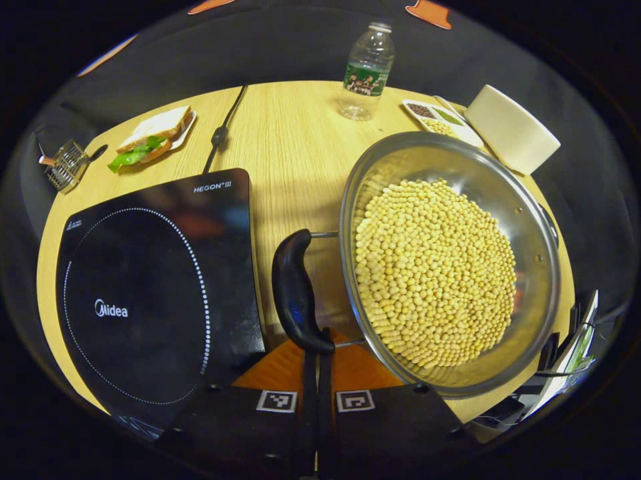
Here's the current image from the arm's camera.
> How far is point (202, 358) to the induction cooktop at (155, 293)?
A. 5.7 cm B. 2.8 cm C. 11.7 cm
A. 5.7 cm
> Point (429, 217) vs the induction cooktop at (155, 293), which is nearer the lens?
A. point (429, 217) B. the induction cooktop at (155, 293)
B. the induction cooktop at (155, 293)
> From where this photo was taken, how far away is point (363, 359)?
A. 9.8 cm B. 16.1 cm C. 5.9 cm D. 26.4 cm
A. 9.8 cm
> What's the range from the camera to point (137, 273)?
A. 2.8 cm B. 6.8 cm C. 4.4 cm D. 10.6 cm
D. 10.6 cm
